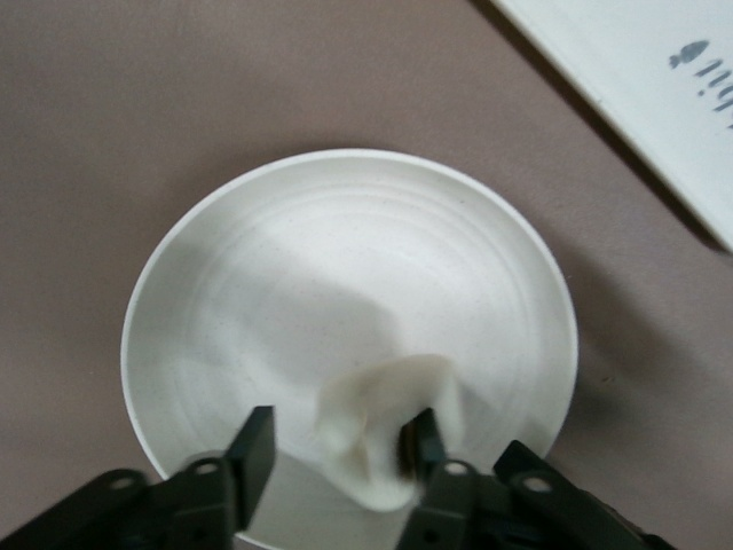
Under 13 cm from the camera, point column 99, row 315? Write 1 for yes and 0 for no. 0
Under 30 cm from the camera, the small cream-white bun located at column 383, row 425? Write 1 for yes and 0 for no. 1
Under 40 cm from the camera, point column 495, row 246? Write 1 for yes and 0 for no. 1
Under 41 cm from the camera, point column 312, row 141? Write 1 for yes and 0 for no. 1
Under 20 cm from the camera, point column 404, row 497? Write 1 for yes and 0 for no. 1
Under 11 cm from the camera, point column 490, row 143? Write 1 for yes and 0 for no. 0
